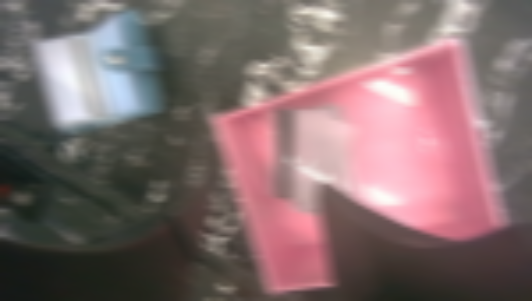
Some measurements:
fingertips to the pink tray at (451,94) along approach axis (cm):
6.7
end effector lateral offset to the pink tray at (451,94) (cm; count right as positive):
13.7
